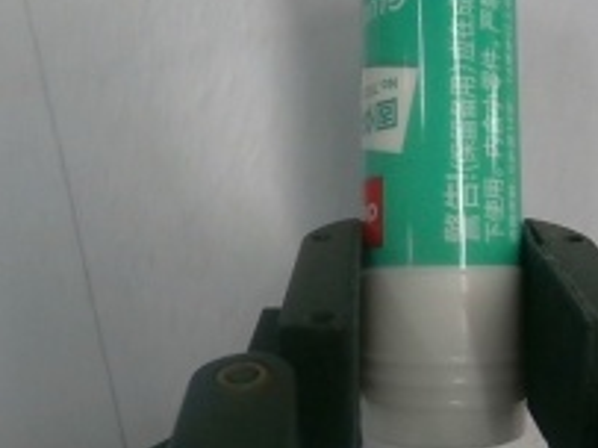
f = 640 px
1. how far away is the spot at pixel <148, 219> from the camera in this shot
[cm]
14.0 centimetres
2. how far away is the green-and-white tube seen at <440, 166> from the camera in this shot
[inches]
3.3 inches
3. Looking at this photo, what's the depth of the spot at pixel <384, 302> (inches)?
3.4 inches
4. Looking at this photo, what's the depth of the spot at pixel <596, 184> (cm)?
14.0 centimetres
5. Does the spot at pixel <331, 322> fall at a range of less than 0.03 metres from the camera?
no
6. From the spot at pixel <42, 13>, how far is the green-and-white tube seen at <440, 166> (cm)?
10.4 centimetres
